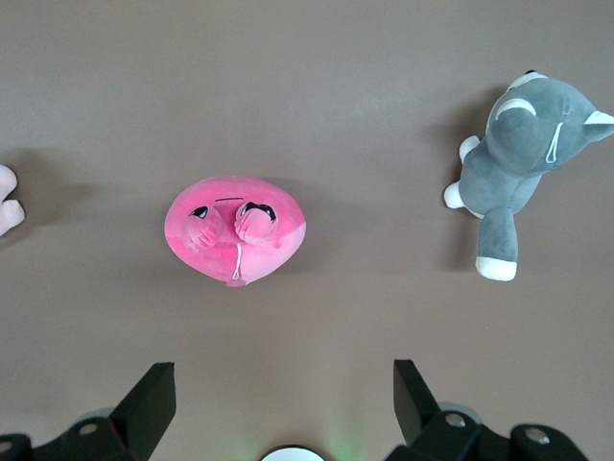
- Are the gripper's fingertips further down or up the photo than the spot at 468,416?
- In the photo, the gripper's fingertips appear further up.
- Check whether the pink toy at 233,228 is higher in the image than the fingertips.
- Yes.
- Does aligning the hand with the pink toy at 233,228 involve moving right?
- no
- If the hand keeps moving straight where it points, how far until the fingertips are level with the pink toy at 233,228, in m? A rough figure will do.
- 0.29 metres more.
